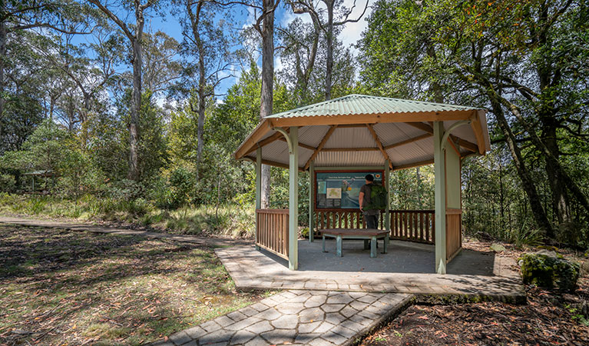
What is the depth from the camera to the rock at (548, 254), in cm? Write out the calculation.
Edges: (536, 252), (560, 257)
Physical size across the view: about 39.2 cm
Size in pixels = sqrt((560 - 536)^2 + (257 - 252)^2) = 25 px
Focal length: about 280 px
Distance from the camera = focal length * physical size / size in pixels = 280 * 39.2 / 25 = 439.0 cm
